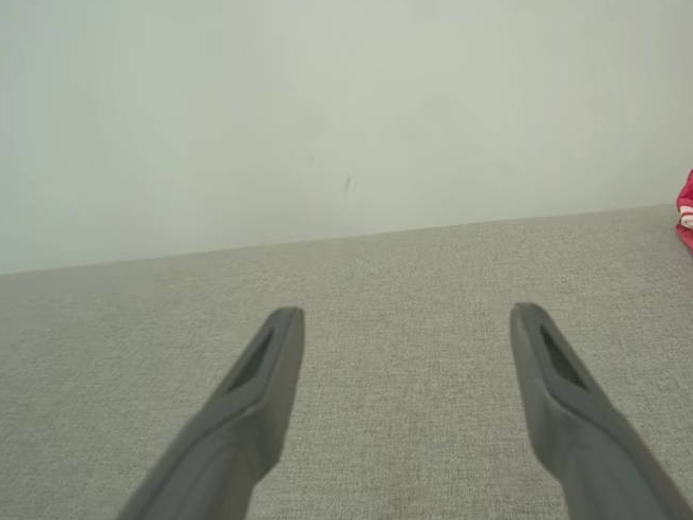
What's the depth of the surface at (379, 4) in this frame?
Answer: Roughly 0.534 m
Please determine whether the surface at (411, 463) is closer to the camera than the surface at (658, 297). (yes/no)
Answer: Yes
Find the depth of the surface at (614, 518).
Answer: Roughly 0.061 m
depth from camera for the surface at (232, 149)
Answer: Roughly 0.630 m
